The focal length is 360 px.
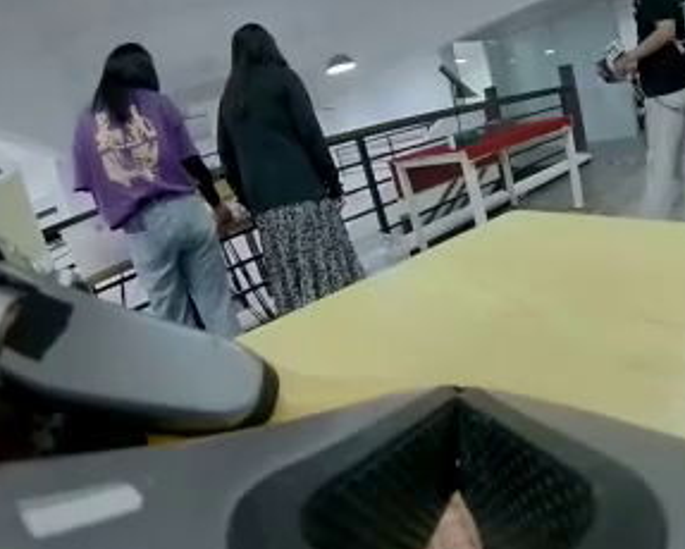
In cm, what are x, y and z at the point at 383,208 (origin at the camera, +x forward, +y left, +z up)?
(270.3, -29.4, 49.4)

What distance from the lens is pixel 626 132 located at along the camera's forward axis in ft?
12.755

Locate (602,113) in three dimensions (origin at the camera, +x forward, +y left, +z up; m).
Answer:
(3.998, -3.743, 2.364)

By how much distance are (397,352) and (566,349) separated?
14.5 cm

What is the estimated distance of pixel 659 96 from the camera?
1.088 meters

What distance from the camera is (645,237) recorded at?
0.316 m

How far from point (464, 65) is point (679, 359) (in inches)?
223.61

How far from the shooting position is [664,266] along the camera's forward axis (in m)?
0.257

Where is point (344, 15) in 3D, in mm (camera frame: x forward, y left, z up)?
(5219, 210, 4270)

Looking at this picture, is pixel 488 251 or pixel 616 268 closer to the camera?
pixel 616 268

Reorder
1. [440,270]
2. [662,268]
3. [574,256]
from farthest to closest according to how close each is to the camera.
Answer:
[440,270] → [574,256] → [662,268]

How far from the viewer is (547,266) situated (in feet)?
1.167

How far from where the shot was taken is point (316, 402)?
0.975 ft

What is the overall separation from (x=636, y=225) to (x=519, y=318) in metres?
0.243

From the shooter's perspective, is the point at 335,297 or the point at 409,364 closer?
the point at 409,364

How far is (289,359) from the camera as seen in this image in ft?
1.229

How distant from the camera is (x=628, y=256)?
299mm

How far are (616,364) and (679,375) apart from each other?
0.141 feet

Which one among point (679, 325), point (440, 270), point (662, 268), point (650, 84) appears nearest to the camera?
point (679, 325)

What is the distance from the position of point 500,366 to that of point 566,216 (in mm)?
346

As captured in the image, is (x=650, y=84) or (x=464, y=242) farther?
(x=650, y=84)

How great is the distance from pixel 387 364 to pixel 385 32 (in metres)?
6.217

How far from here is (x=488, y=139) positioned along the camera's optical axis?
1.866 m
